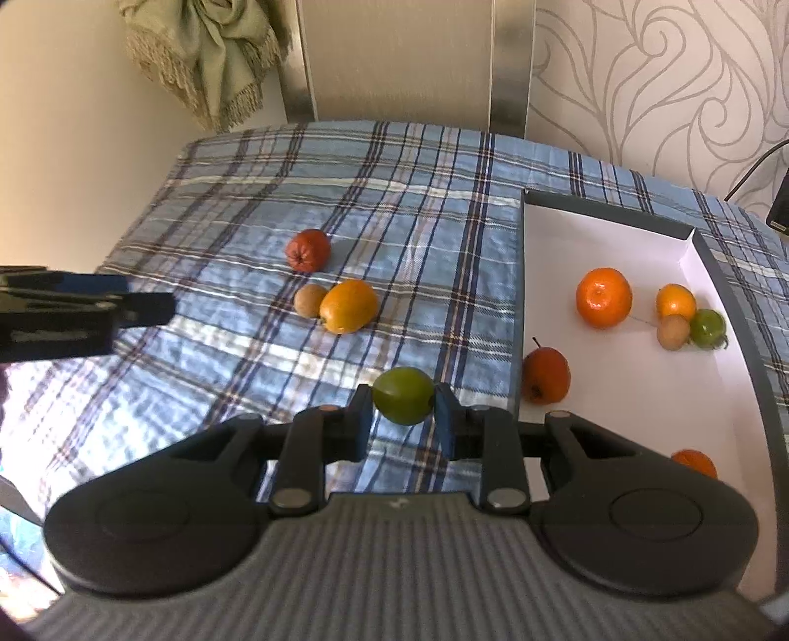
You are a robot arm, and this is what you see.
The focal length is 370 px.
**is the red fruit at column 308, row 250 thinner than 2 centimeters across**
No.

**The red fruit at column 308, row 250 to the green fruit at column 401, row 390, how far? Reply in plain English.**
Around 16.5 centimeters, point to point.

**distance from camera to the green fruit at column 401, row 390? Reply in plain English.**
Depth: 13.2 centimeters.

